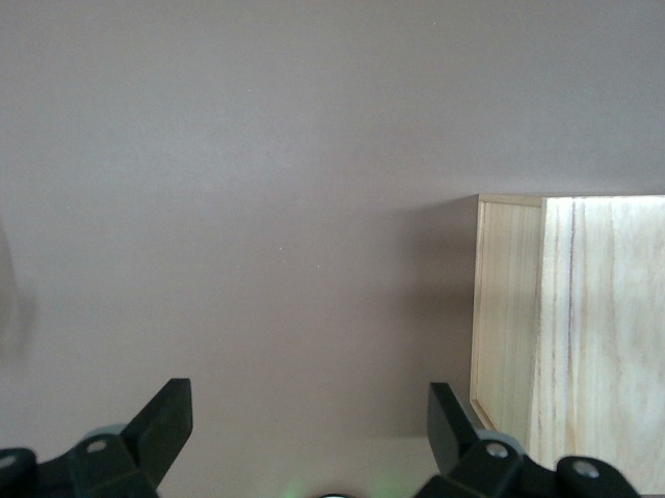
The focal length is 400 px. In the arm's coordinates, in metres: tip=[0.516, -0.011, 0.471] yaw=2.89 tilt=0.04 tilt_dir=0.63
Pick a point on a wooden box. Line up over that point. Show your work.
Wooden box: at (568, 358)
Where the gripper would land: (336, 257)
Gap right in the image ≈ 0.258 m
Gap up in the image ≈ -0.089 m
Image right, in the arm's axes = (cos(yaw), sin(yaw)) = (cos(2.89), sin(2.89)) = (-0.969, 0.249)
Image up, in the arm's axes = (-sin(yaw), cos(yaw)) = (-0.249, -0.969)
Move = gap right × image right + gap up × image up = 0.258 × (-0.969, 0.249) + (-0.089) × (-0.249, -0.969) = (-0.228, 0.150) m
Target = tip + move = (0.516, -0.011) + (-0.228, 0.150) = (0.288, 0.139) m
Length of the move = √((-0.228)² + 0.150²) = 0.273 m
Lined up before the move (within 0.02 m)? 0.273 ≥ 0.02, so no
